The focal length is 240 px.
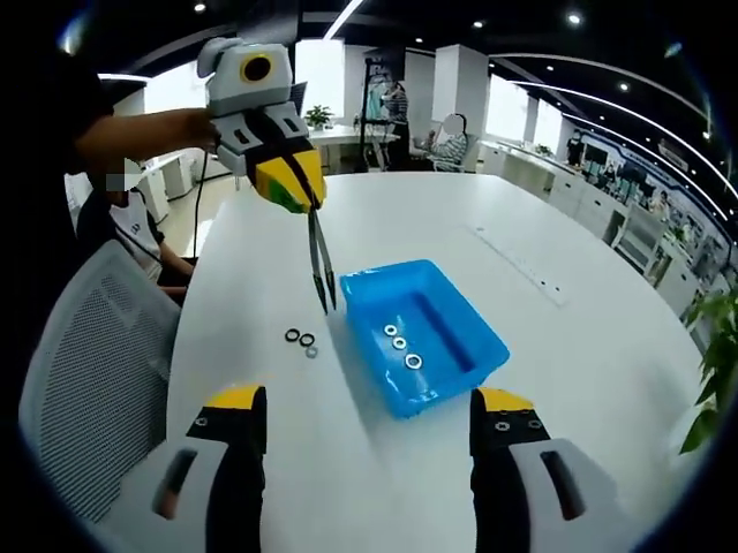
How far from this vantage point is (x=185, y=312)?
0.283 meters

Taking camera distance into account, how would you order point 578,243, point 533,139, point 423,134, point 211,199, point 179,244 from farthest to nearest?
point 533,139 → point 423,134 → point 211,199 → point 179,244 → point 578,243

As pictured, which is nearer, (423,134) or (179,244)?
(179,244)

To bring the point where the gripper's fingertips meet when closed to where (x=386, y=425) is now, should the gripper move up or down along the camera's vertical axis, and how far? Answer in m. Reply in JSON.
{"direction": "down", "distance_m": 0.071}

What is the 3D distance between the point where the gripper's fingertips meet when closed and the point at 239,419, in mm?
78

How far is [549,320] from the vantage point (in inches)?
11.74

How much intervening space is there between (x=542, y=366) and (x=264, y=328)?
353 mm

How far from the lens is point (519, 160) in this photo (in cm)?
237.3

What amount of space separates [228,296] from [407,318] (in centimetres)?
25.6

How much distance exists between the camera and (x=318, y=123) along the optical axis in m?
2.583

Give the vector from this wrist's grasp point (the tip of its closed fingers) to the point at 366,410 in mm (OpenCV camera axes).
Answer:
(-8, 60, 82)

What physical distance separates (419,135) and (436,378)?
404.5 centimetres

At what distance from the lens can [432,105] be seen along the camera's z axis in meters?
3.381

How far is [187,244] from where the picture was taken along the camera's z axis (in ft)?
5.875

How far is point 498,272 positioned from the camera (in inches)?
15.26

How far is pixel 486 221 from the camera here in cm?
55.3

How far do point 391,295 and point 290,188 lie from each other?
0.208 m

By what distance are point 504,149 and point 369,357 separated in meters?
3.373

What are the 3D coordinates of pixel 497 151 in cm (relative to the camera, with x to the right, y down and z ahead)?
(163.0, -166.7, 248.9)

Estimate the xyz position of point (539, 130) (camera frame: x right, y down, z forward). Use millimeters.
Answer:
(3986, -3565, 3881)

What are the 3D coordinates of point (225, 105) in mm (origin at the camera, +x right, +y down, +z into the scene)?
(-121, -147, 136)

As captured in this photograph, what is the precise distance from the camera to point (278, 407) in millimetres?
203

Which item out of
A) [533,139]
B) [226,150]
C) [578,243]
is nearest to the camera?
[226,150]

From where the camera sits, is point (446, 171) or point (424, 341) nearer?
point (424, 341)

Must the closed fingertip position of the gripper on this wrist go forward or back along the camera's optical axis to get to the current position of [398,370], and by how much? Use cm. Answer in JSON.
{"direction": "forward", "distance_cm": 11.6}

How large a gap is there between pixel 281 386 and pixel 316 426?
0.057 m

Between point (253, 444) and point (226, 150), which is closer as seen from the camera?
point (253, 444)
